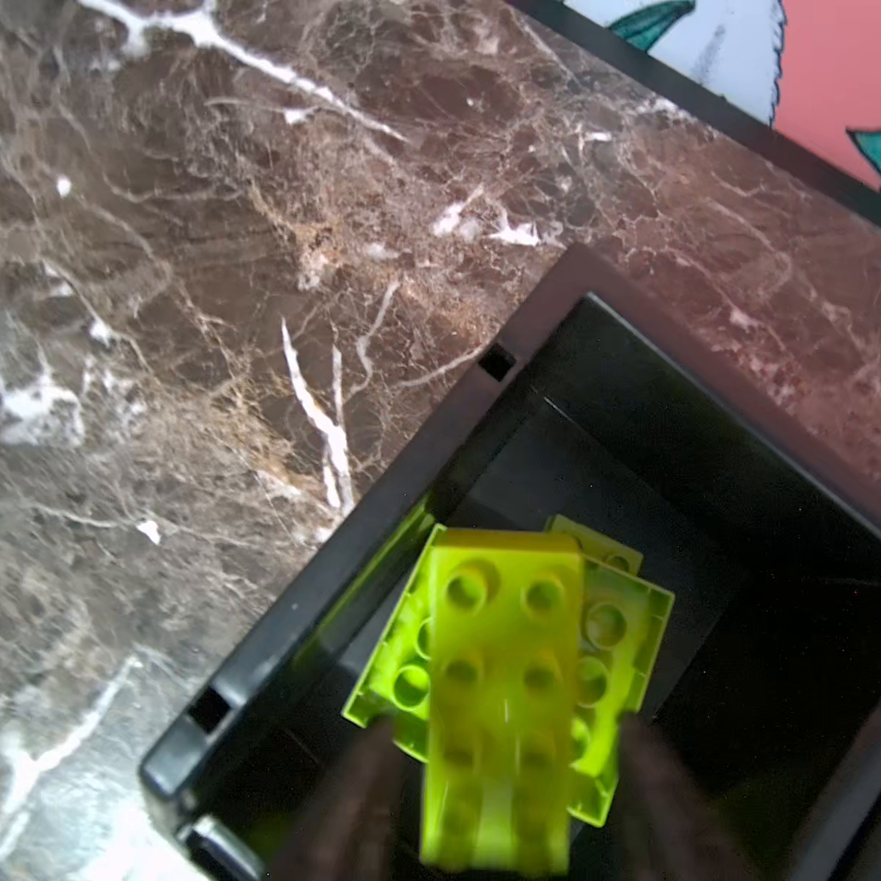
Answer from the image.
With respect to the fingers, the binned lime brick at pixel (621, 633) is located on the right.
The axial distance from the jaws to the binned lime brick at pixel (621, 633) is 43 millimeters.
